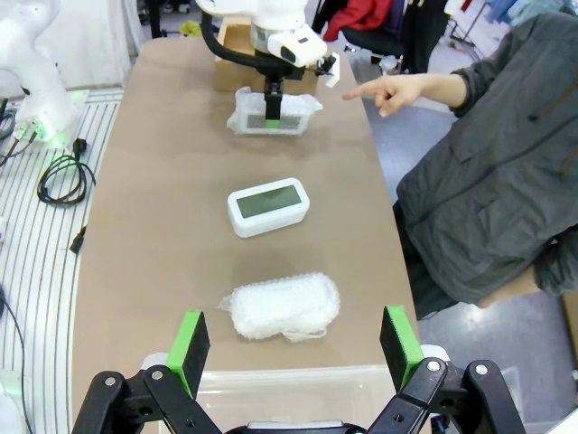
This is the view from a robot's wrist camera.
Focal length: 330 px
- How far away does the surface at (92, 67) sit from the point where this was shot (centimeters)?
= 163
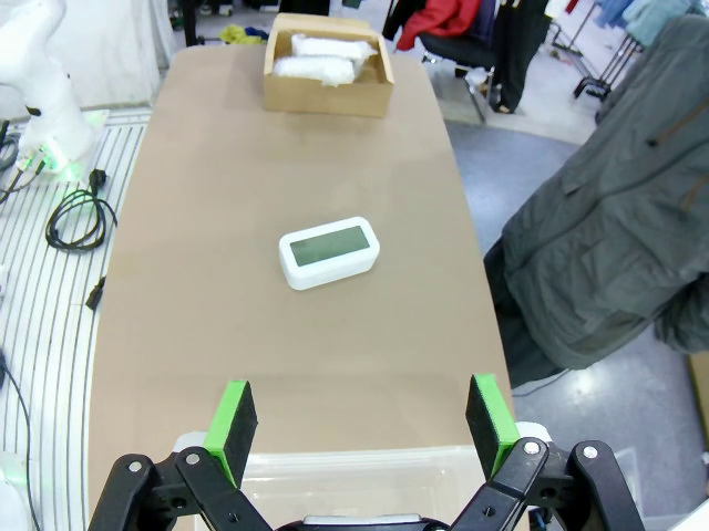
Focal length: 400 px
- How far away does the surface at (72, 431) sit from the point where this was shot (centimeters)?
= 52
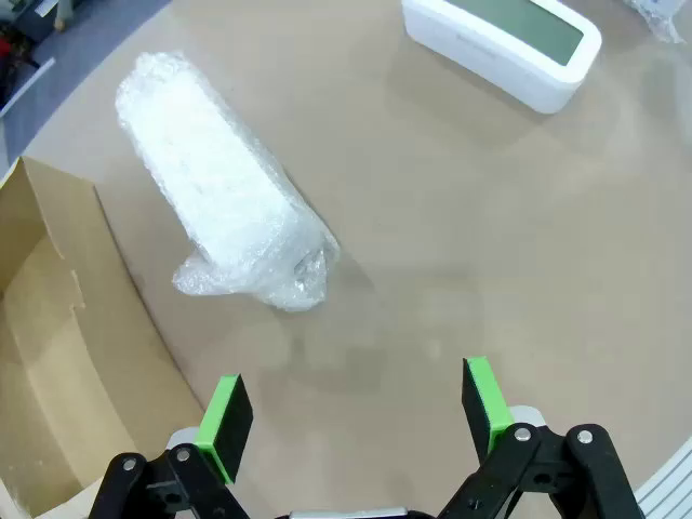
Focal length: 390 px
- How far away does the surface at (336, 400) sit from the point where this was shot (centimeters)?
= 25
